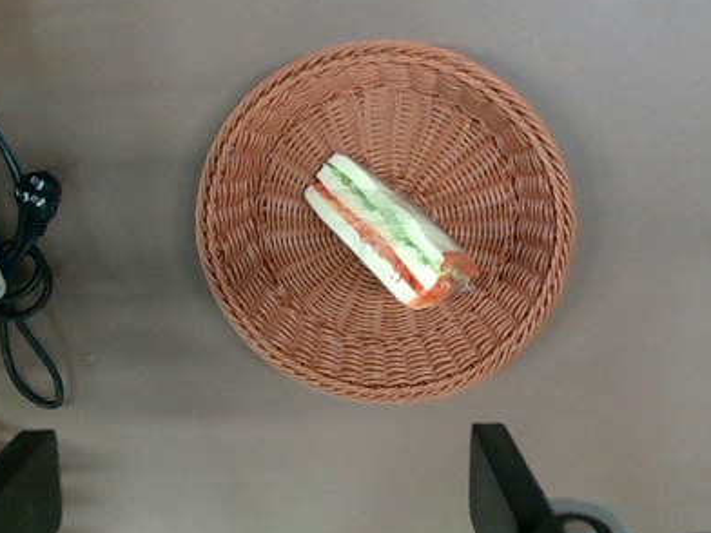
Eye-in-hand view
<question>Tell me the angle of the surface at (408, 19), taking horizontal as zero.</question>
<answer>Around 0 deg.</answer>
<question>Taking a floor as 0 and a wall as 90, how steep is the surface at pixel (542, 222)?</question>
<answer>Around 58 deg.</answer>
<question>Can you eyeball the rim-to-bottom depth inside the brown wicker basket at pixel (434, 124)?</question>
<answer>Around 4.3 centimeters.</answer>
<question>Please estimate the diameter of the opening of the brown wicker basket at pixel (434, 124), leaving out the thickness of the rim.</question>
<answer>Around 27.4 centimeters.</answer>
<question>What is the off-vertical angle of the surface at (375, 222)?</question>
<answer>Around 40 deg.</answer>
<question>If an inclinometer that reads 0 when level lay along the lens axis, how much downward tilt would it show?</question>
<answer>Around 69 deg.</answer>
